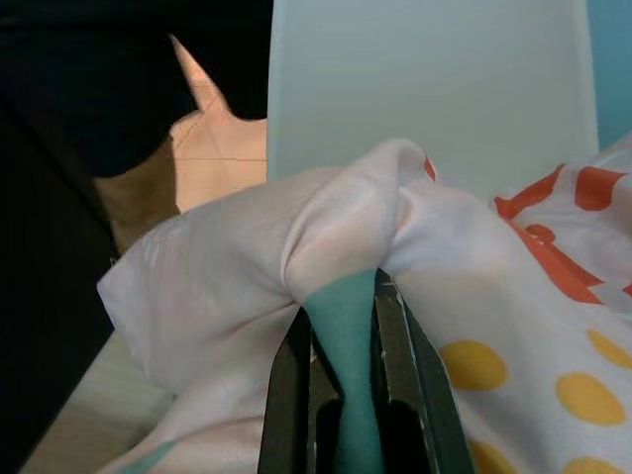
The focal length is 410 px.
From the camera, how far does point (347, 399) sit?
70mm

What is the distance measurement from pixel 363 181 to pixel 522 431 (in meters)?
0.064

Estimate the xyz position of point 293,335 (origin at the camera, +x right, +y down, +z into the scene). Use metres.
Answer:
(-0.004, 0.019, 0.079)

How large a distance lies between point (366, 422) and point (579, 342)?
0.182 ft

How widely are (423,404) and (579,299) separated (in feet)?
0.324

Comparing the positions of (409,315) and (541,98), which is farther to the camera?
(541,98)

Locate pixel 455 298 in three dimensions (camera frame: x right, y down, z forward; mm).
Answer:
(34, 15, 97)

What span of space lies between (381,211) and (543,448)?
5.8 cm

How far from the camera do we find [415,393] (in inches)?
2.61

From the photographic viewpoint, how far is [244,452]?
9.5 centimetres

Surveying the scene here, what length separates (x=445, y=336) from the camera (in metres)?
0.094

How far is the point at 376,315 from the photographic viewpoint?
78 mm

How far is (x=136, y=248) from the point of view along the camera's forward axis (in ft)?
0.580

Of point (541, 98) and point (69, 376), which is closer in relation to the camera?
point (541, 98)

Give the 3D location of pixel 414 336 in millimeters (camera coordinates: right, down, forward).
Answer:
(19, 19, 76)

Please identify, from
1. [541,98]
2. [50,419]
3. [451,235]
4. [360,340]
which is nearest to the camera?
[360,340]

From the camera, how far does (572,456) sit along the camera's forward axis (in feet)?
0.241

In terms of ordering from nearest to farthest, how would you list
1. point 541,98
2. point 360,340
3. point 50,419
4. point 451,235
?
1. point 360,340
2. point 451,235
3. point 541,98
4. point 50,419

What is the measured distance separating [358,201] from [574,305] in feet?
0.213

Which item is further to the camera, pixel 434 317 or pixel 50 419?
pixel 50 419

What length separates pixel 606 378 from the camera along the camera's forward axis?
0.082 metres

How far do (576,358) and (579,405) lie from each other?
1.0 cm

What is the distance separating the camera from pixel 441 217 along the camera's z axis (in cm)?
10.8
